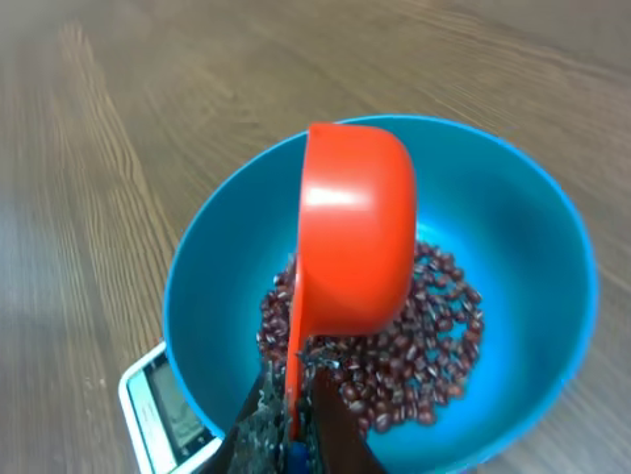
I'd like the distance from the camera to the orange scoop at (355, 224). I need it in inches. The depth at the orange scoop at (355, 224) is 4.1 inches.
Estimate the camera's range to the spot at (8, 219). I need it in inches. Relative to the camera, the spot at (8, 219) sits at a depth of 16.5 inches.
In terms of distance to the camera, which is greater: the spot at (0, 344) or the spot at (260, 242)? Between the spot at (0, 344) and the spot at (260, 242), the more distant from the lens is the spot at (0, 344).
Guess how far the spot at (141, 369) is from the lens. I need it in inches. The camera sees the spot at (141, 369) at a depth of 10.3 inches.
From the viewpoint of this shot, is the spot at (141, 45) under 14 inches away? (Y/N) N
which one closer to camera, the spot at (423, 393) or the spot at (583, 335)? Of the spot at (423, 393) and the spot at (583, 335), the camera is closer to the spot at (583, 335).
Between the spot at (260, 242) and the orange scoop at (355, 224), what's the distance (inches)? The Euclidean distance from the spot at (260, 242) to the orange scoop at (355, 224) measures 5.5 inches.
